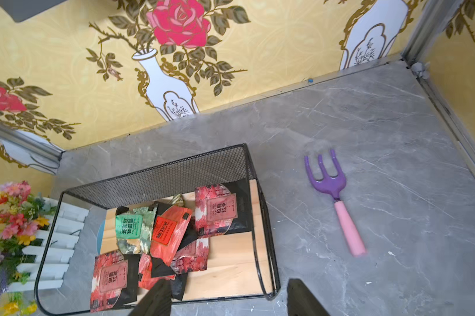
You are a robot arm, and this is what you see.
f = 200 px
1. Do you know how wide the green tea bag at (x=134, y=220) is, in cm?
Around 6.3 cm
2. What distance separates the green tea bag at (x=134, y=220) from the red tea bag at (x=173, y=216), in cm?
Around 7.0 cm
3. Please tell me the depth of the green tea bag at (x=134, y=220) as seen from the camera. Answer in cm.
Around 33.2 cm
